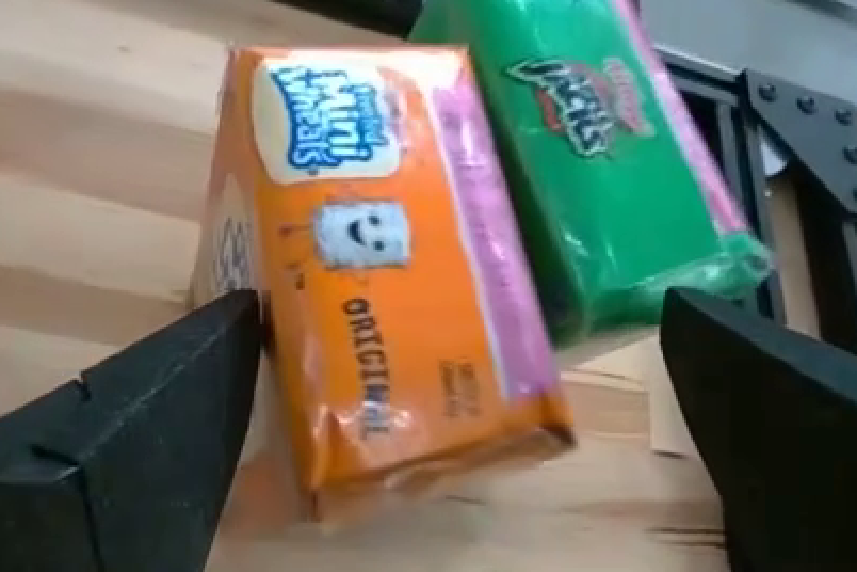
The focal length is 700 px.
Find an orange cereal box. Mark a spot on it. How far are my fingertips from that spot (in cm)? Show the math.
Where the fingertips would meet: at (465, 317), depth ≈ 10.9 cm
Orange cereal box: at (359, 216), depth ≈ 10.6 cm
Forward = object depth - fingertip depth = 10.6 - 10.9 = -0.3 cm
Right of the fingertips ≈ -1.7 cm
Down from the fingertips ≈ -1.6 cm
Straight-line distance = √(forward² + right² + down²) = √((-0.3)² + (-1.7)² + (-1.6)²) = 2.4 cm
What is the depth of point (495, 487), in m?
0.211
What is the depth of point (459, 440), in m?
0.096
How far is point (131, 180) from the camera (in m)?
0.221
